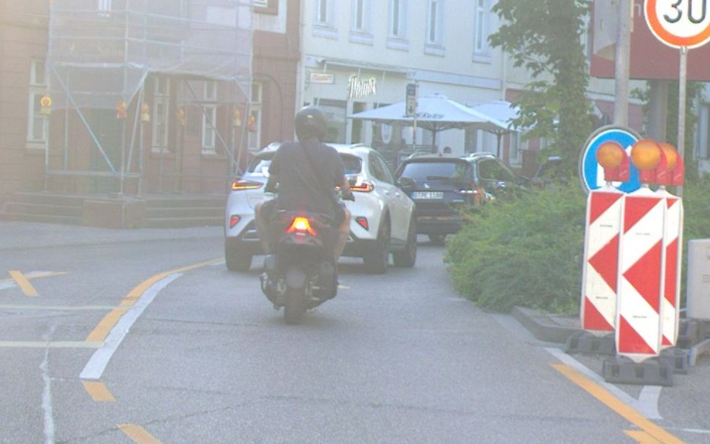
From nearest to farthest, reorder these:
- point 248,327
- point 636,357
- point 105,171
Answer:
1. point 636,357
2. point 248,327
3. point 105,171

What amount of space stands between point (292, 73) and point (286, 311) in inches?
1519

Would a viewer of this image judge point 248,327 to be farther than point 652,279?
Yes

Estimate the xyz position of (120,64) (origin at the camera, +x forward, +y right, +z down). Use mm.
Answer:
(48502, -4368, -2939)

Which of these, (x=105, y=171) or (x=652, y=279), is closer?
(x=652, y=279)

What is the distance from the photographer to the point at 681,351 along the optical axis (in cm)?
1921

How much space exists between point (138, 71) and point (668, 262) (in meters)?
32.2

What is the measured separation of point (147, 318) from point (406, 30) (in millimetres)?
46841

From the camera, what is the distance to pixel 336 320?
20.0m

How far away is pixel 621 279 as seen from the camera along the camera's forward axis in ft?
61.1

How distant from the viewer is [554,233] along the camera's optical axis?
22742mm

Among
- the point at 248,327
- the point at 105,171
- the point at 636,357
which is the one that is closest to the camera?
the point at 636,357

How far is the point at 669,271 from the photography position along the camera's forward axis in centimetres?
1648

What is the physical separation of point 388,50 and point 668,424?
169 ft

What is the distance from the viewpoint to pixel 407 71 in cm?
6600

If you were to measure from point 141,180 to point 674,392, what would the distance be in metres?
37.3

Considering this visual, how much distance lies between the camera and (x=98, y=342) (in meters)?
17.1

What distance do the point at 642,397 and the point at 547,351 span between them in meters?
3.30

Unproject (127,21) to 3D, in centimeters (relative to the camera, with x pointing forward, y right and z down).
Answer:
(4939, -433, -379)

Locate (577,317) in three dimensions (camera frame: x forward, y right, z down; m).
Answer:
(19.61, 1.69, 0.72)

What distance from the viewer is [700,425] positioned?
13.4 metres

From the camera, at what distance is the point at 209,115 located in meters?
54.4
